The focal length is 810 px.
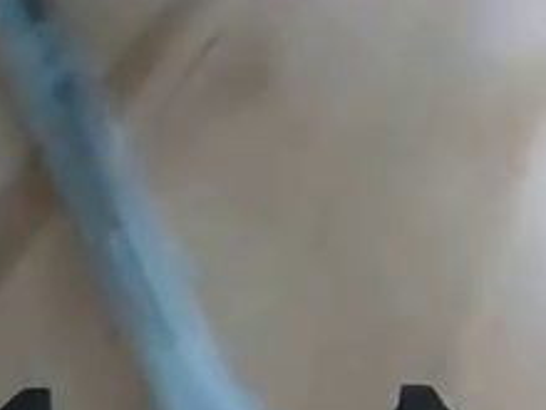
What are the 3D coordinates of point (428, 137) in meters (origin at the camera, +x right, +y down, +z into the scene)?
(0.034, -0.015, 0.192)

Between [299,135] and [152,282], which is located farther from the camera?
[299,135]

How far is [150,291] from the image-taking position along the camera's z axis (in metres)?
0.135

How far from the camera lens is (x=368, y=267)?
17.0 cm

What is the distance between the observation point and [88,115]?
13.8cm

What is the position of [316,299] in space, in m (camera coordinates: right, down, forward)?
(0.008, 0.019, 0.158)

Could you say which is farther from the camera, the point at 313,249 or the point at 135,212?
the point at 313,249

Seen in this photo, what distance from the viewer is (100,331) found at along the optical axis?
128mm

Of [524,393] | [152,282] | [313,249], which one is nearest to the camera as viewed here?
[152,282]

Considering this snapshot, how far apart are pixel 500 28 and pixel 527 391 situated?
9.2 cm

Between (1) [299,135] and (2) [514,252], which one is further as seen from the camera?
(2) [514,252]

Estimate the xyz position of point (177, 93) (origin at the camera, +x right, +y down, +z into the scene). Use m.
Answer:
(-0.018, -0.020, 0.151)

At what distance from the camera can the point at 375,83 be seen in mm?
186

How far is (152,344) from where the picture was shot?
0.438 feet

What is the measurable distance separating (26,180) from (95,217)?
0.043 feet

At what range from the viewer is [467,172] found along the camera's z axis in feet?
0.647

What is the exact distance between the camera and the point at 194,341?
13.8cm

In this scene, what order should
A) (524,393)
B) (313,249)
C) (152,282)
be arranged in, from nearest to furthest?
(152,282)
(313,249)
(524,393)

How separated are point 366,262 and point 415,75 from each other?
0.163ft

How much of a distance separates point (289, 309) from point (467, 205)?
0.061 m

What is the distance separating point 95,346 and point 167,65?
0.181 feet

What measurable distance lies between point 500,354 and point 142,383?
92 millimetres

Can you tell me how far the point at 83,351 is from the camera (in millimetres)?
125
